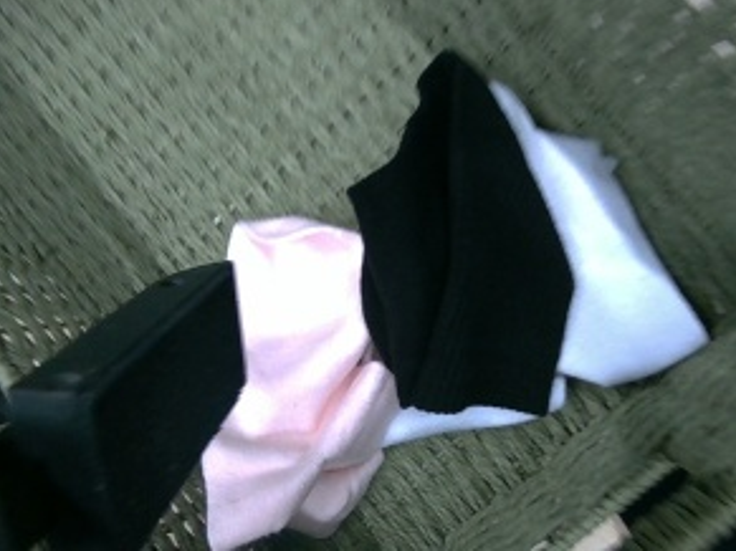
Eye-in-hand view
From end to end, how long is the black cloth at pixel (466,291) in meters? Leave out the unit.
0.126

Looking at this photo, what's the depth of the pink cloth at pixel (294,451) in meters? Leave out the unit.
0.211

